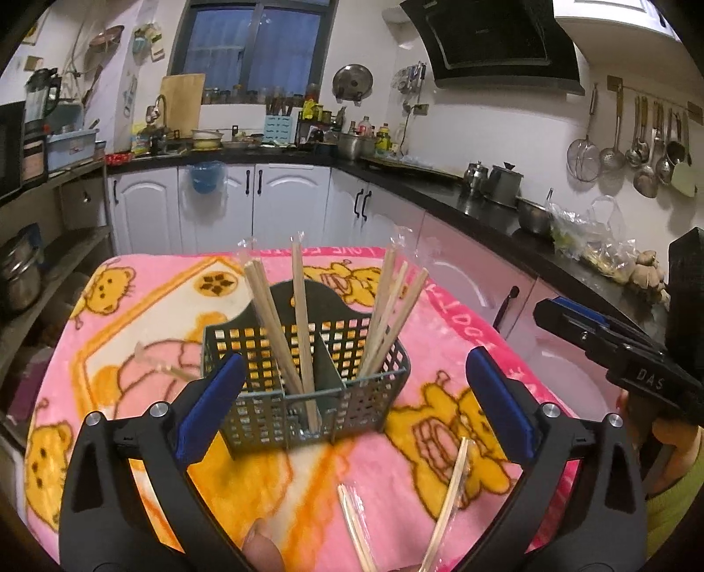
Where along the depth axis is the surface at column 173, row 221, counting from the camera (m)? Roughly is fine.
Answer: Approximately 1.18 m.
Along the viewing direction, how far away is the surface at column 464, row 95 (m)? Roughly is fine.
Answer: Approximately 1.12 m.
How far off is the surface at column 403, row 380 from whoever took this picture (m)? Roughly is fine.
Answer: Approximately 0.24 m.
